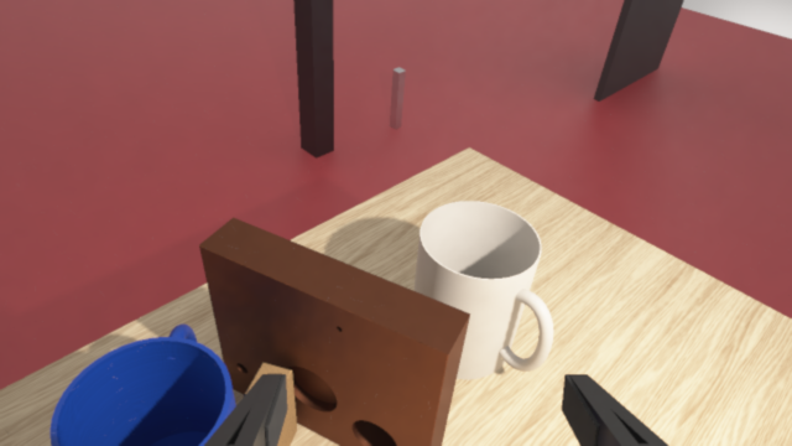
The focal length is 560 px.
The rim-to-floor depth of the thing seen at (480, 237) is 4.2 inches.
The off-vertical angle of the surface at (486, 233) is 0 degrees.
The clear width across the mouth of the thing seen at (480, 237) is 3.4 inches.
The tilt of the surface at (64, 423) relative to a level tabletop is 90 degrees.
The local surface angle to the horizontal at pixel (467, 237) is 90 degrees.
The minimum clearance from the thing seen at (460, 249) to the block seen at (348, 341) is 2.3 inches.
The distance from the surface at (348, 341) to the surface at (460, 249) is 7.1 inches.
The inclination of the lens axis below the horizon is 39 degrees.
